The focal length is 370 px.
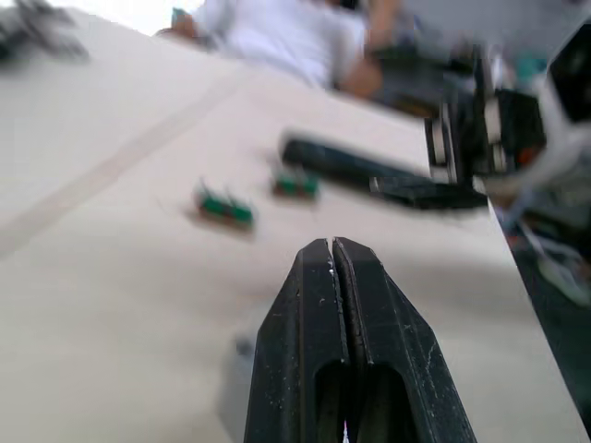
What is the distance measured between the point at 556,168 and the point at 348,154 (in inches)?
8.09

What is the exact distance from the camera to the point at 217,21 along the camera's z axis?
3.581 ft

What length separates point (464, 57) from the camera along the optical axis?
0.711ft

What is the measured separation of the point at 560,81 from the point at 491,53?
4.0 cm

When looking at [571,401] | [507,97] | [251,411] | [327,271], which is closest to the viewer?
[251,411]

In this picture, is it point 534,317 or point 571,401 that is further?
point 534,317

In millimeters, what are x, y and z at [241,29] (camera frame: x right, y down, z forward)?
(-163, -573, 1097)

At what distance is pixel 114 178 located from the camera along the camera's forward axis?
0.993ft

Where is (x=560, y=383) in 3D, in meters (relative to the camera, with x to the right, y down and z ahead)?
(0.190, 0.119, 0.257)

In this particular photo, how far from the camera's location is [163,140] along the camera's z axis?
0.37 m

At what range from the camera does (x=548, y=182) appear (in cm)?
22.0

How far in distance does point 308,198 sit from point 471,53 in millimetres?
188

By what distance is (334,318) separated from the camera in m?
0.06

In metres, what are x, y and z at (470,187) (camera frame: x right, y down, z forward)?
(0.107, -0.019, 0.220)

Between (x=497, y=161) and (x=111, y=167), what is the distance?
11.54 inches

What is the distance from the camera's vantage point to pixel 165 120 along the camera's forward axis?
41.0 centimetres

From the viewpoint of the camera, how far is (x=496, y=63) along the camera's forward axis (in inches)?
8.06

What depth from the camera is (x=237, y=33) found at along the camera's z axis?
1.10 meters

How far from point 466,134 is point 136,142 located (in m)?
0.29

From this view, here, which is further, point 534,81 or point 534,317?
point 534,317

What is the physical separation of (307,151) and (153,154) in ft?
0.49

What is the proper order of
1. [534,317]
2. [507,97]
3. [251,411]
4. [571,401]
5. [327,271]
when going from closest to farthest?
1. [251,411]
2. [327,271]
3. [507,97]
4. [571,401]
5. [534,317]
